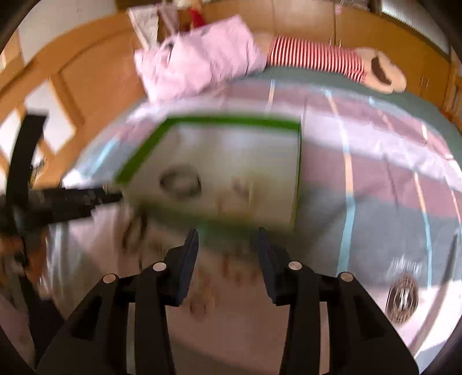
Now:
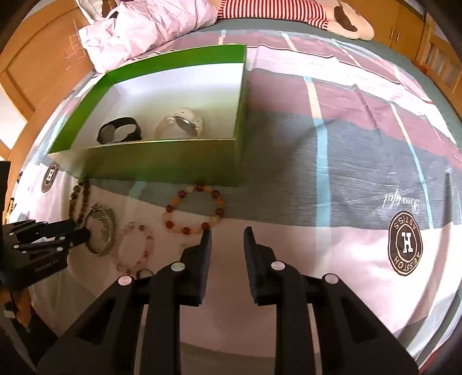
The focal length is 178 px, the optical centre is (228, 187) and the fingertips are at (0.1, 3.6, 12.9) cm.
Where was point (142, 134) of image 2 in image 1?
[201, 188]
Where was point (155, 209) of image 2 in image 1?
[214, 256]
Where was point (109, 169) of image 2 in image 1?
[170, 214]
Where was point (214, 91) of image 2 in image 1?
[266, 157]
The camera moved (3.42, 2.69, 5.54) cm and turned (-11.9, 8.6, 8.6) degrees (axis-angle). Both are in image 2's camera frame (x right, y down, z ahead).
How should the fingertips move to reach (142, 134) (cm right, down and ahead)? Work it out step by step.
In image 1: (201, 188)
Lens distortion: too large to triangulate
Depth by eye ≈ 23.3 cm
Right of the camera ≈ -12.6 cm
Down from the camera ≈ -7.8 cm
From the fingertips = (right, down, depth) - fingertips = (-12.6, -7.8, 23.3) - (0.1, 3.6, 12.9) = (-12.7, -11.4, 10.4) cm
Would the fingertips close on that exact spot? no
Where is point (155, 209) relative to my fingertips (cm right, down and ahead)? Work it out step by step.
In image 1: (214, 256)
Lens distortion: too large to triangulate
Depth by eye ≈ 18.0 cm
Right of the camera ≈ -7.8 cm
Down from the camera ≈ 2.3 cm
From the fingertips = (right, down, depth) - fingertips = (-7.8, 2.3, 18.0) - (0.1, 3.6, 12.9) = (-7.9, -1.3, 5.1) cm
Would the fingertips close on that exact spot? no
